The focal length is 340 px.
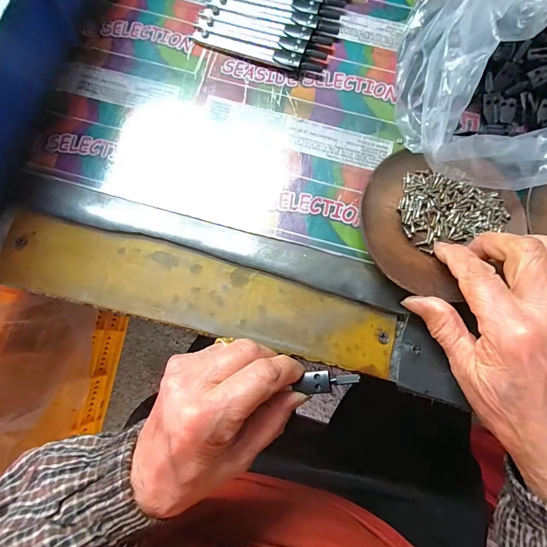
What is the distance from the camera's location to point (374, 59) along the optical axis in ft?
0.927

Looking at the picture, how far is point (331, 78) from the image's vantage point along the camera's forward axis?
280 millimetres

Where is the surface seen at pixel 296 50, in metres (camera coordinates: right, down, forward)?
(0.019, -0.182, 0.274)

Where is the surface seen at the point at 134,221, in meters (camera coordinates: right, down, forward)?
(-0.104, -0.038, 0.251)

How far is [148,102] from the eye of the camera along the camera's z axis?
0.890 ft

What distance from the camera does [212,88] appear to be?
277mm

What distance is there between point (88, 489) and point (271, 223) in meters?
0.198

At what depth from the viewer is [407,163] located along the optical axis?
24.8cm

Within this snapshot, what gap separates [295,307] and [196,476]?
118 millimetres

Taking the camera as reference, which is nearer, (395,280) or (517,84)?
(395,280)

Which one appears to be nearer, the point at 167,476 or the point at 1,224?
the point at 167,476

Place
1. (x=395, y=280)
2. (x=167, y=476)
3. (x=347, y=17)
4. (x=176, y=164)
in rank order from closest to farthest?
1. (x=167, y=476)
2. (x=395, y=280)
3. (x=176, y=164)
4. (x=347, y=17)

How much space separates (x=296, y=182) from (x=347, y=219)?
0.048 meters

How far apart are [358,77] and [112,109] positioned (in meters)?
0.203

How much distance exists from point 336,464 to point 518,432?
288mm

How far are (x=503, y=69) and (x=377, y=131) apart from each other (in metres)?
0.107

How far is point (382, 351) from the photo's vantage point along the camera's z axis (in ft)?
0.770

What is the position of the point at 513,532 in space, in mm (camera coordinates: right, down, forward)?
(149, 161, 209)

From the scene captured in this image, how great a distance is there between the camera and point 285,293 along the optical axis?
0.242 metres

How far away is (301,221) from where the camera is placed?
0.251m

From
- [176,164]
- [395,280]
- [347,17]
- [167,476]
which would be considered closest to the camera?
[167,476]

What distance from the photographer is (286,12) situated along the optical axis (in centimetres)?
28.3

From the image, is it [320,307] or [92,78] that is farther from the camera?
[92,78]
